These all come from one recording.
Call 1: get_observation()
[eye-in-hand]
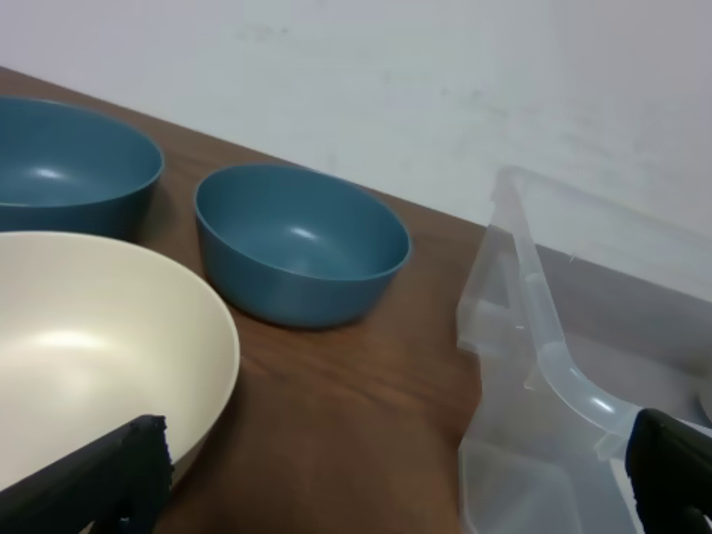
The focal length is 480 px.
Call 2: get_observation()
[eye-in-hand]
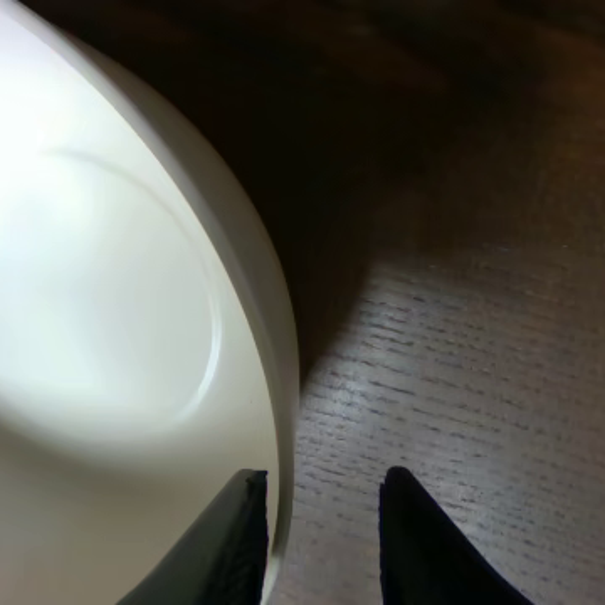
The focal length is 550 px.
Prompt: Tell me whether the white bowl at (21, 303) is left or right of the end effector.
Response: left

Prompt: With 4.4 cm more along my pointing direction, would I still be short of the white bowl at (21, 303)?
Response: yes

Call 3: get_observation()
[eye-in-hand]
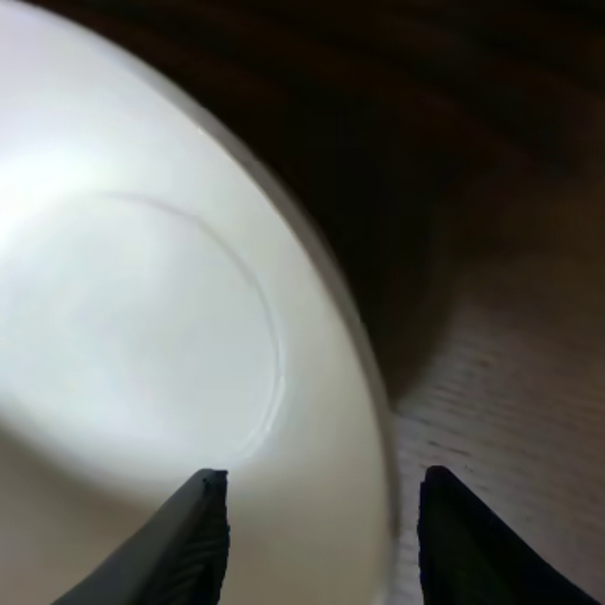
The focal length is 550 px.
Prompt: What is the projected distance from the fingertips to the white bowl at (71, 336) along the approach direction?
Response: 7.9 cm

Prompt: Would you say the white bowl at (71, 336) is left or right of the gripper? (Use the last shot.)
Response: left

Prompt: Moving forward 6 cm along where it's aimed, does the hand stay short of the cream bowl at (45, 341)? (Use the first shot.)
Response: yes

